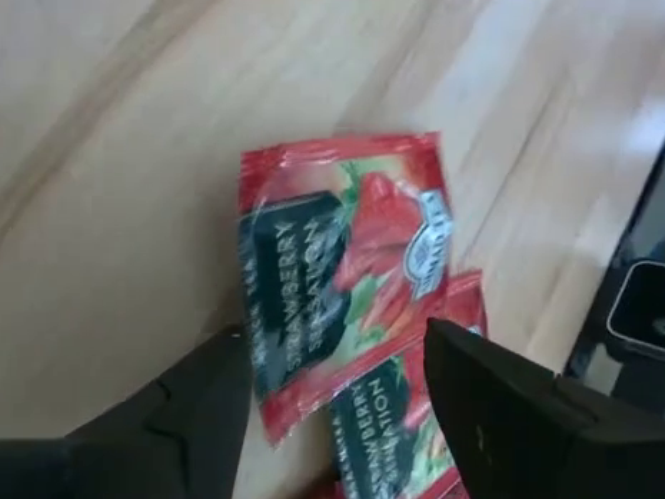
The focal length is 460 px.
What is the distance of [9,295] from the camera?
69 millimetres

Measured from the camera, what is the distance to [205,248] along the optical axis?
8.9 cm

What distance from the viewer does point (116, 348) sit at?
0.081 m

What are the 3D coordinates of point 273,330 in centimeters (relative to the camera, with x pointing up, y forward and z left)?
(-1.6, 9.2, 1.2)

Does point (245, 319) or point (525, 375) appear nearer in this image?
point (525, 375)

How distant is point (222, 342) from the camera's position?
0.089 meters

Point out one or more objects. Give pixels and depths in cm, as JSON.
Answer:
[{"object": "red sachet", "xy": [338, 300], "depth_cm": 10.2}]

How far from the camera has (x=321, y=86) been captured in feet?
0.322

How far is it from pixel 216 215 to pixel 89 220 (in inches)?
0.93

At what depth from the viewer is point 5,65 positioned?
6.3 cm

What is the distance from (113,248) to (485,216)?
11.9 centimetres

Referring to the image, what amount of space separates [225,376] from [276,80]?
5.7cm

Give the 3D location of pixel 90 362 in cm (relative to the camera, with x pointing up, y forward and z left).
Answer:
(-2.0, 7.9, 4.3)

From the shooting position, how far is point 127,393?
0.277ft

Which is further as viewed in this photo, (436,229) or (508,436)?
(436,229)

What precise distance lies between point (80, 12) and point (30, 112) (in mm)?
17

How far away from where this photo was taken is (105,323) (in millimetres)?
79

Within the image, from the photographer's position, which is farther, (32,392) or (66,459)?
(32,392)
